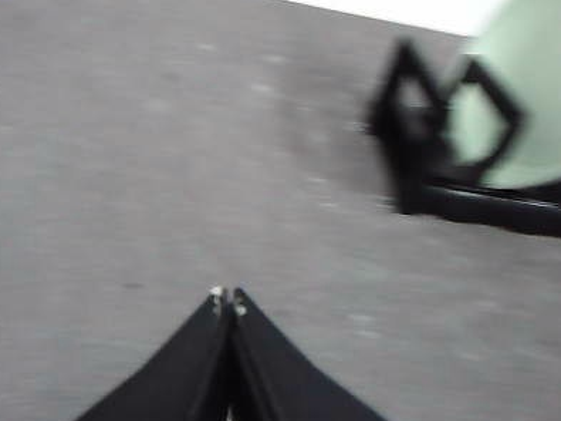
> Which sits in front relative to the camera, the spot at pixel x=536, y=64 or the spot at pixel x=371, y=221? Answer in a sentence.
The spot at pixel x=371, y=221 is in front.
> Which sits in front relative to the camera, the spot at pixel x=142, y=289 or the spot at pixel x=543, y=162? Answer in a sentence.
The spot at pixel x=142, y=289 is in front.
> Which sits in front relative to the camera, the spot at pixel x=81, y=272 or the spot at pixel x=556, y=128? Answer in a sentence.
The spot at pixel x=81, y=272 is in front.
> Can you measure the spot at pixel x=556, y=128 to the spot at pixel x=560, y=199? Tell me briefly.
About 0.050m, straight-line.
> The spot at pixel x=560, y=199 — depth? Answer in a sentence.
It's roughly 0.450m from the lens.
